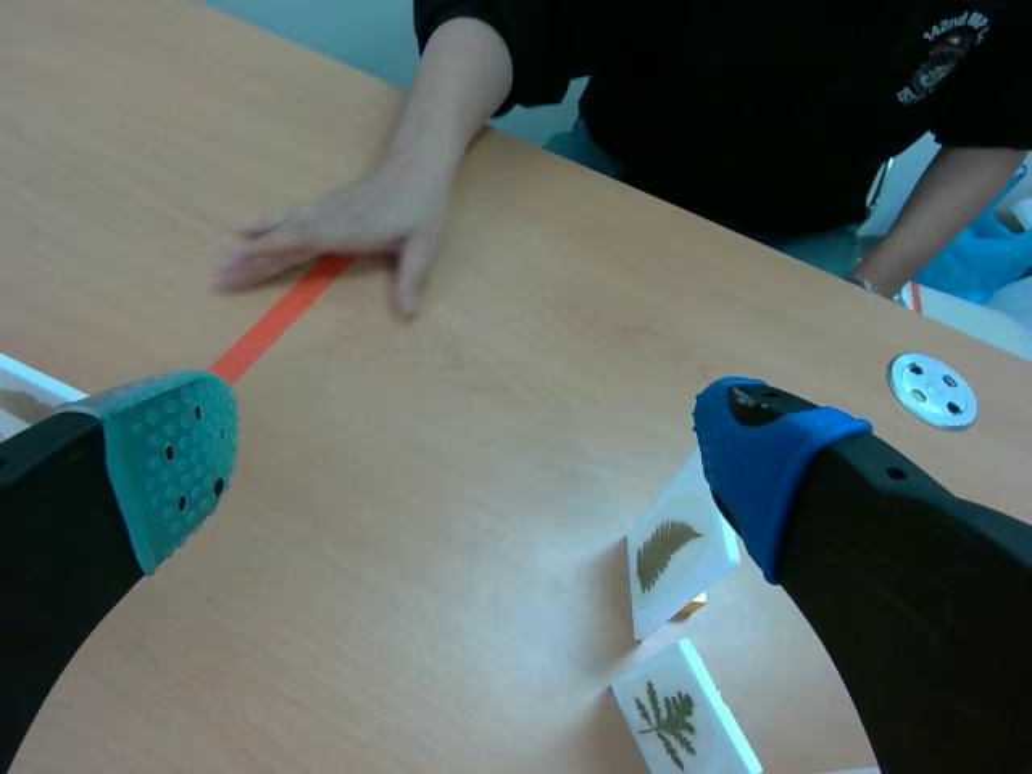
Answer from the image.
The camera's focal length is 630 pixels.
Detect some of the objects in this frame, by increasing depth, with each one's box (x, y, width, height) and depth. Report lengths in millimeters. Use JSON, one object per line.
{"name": "white box with leaf", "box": [611, 639, 152, 135], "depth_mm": 279}
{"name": "white box with leaf", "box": [627, 452, 113, 190], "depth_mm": 315}
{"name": "red tape strip", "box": [210, 256, 143, 128], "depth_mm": 414}
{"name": "blue plastic bag", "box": [918, 166, 114, 137], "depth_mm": 1551}

